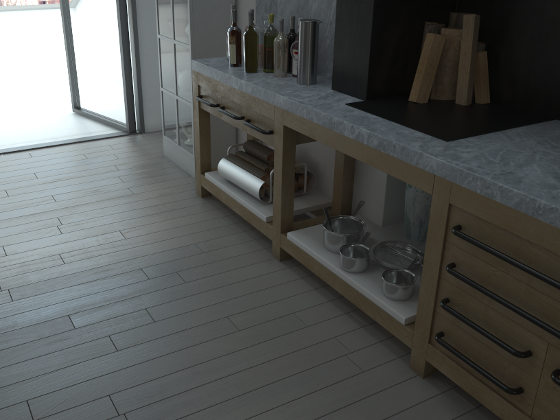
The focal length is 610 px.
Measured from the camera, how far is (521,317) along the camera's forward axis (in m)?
2.11

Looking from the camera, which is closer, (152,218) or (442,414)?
(442,414)

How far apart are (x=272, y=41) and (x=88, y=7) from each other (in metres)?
20.6

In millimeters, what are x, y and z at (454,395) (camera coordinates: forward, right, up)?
(2524, 713, -759)

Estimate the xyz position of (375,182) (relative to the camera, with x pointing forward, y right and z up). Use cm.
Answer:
(342, 53, 16)

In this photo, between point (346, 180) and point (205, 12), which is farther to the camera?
point (205, 12)

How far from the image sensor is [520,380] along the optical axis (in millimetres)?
2173

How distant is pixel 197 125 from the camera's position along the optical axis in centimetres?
413

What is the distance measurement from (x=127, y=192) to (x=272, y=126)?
156 cm

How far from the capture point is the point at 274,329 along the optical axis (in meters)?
2.90

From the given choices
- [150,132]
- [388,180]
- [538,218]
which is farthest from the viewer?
[150,132]

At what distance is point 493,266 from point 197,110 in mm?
2467

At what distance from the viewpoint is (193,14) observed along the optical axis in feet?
13.7

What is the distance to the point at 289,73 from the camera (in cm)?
362

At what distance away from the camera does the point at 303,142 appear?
339 cm

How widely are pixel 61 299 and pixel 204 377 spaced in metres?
0.98

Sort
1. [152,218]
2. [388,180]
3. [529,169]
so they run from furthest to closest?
[152,218] → [388,180] → [529,169]

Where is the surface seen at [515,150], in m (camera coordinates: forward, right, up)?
(2.38, 0.91, 0.23)

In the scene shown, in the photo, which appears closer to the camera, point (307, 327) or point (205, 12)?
point (307, 327)

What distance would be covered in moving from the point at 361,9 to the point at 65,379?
7.08 feet

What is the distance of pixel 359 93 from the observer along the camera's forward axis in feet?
10.1

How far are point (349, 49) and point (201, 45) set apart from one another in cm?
156

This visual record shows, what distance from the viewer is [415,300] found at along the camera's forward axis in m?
2.77
